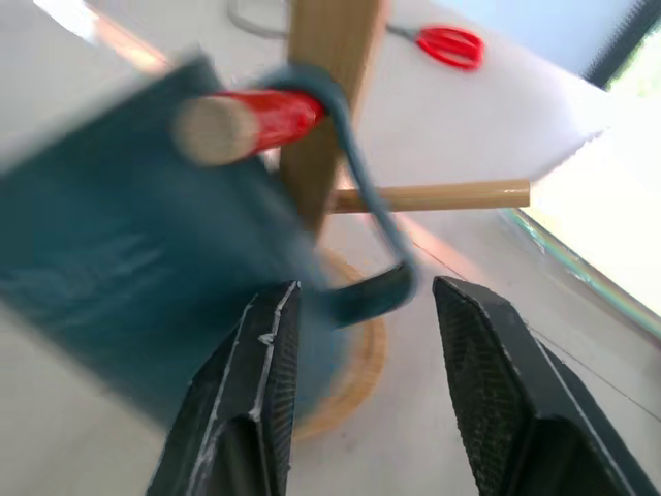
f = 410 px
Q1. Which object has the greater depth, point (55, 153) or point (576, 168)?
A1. Point (576, 168)

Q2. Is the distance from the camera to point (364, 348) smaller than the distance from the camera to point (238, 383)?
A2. No

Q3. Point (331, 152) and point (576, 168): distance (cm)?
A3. 32.9 cm

